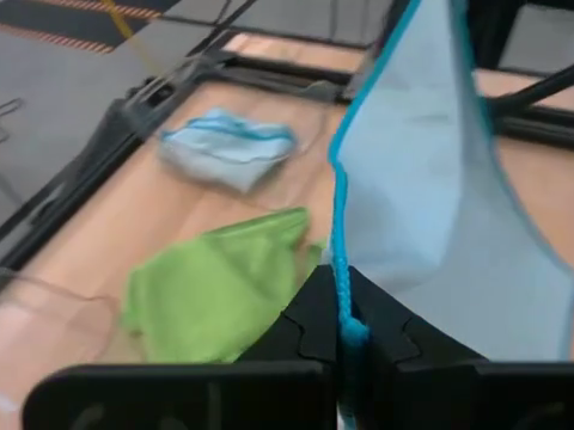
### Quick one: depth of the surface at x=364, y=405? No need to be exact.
8 cm.

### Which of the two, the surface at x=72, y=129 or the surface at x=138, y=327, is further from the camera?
The surface at x=72, y=129.

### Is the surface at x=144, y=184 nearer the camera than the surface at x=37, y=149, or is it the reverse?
The surface at x=144, y=184.

